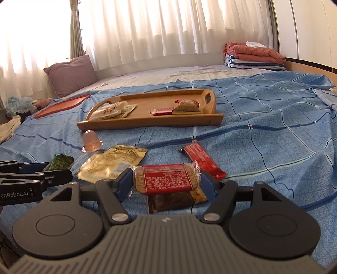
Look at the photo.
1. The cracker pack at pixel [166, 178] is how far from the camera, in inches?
Depth: 5.2 inches.
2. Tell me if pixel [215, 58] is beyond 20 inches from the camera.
Yes
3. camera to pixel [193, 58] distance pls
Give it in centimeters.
152.0 centimeters or so.
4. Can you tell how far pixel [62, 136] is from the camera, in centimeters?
Estimated at 36.2 centimeters.
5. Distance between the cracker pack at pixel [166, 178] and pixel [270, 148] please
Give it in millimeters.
~194 millimeters
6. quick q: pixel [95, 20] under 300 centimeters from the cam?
Yes
